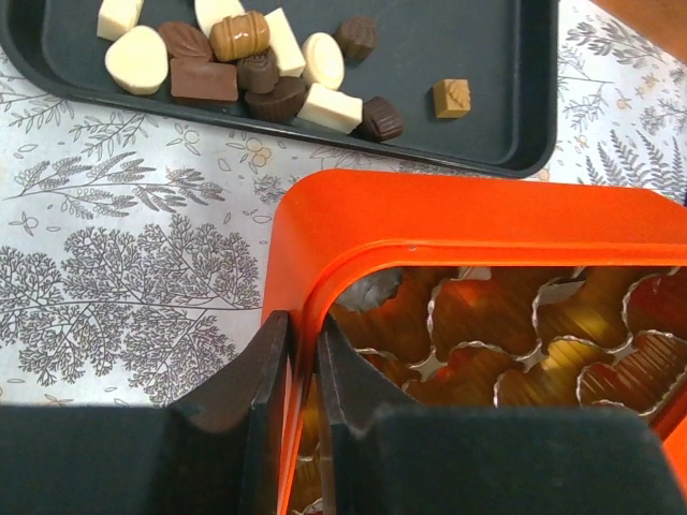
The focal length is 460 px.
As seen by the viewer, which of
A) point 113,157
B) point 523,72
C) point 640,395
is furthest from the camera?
point 523,72

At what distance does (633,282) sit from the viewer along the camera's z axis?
0.199m

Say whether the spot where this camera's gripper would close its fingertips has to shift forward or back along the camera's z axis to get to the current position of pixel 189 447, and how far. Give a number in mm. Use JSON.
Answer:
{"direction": "back", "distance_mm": 116}

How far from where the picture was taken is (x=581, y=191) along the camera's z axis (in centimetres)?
18.1

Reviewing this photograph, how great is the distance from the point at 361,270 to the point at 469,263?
29 mm

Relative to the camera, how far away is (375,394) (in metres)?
0.083

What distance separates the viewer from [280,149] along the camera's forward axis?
0.282 metres

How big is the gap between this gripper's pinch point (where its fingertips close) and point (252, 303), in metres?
0.127

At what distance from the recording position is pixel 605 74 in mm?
393

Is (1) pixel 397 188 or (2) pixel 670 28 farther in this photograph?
(2) pixel 670 28

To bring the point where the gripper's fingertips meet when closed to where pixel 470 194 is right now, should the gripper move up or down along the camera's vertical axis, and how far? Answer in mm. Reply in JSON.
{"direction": "up", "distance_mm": 42}

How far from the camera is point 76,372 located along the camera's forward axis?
23.1 centimetres

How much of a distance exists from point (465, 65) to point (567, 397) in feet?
0.782

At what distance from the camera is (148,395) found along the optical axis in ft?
0.798

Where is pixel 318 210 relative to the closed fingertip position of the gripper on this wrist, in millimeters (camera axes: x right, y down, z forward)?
(5, -35, -6)

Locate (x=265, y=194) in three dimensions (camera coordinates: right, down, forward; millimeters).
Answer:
(-47, -38, 276)

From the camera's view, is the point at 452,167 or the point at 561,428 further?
the point at 452,167

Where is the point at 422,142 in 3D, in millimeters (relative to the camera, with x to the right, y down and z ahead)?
(53, -79, 321)

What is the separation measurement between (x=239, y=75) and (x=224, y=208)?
0.076 m

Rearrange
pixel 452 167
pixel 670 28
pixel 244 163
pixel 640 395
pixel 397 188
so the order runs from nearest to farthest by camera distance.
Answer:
pixel 397 188 < pixel 640 395 < pixel 244 163 < pixel 452 167 < pixel 670 28

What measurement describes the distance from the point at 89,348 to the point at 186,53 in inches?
6.63

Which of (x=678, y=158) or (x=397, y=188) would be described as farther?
(x=678, y=158)

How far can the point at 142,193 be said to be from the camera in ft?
0.818

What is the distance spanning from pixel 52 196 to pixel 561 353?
0.262 m

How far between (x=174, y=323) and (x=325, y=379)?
0.603ft

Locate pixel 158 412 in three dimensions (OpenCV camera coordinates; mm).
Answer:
(-13, 11, 32)

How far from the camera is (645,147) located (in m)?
0.405
